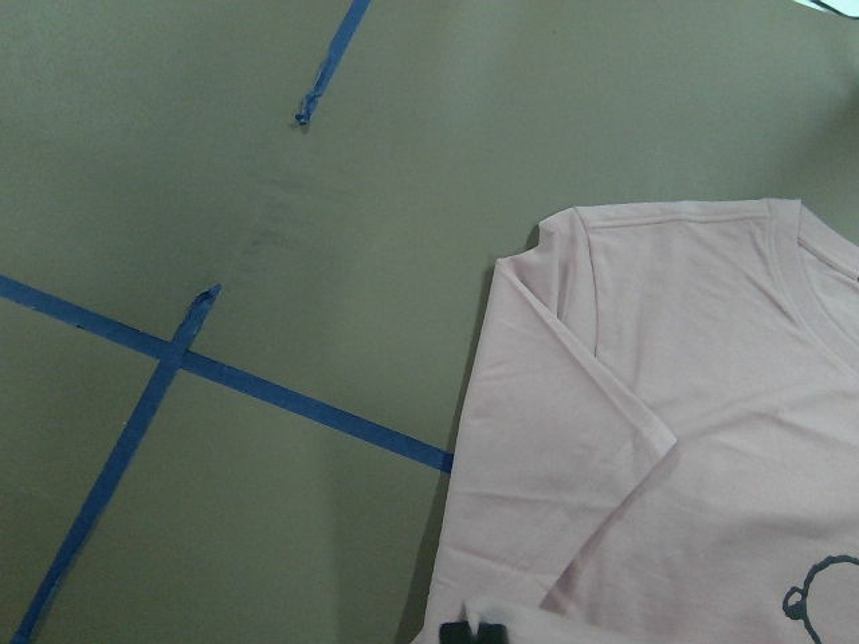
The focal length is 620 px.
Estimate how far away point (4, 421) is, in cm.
29.4
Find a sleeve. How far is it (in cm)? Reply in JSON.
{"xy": [556, 442], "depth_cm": 33.1}
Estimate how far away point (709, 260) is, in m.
0.381
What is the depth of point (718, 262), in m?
0.382
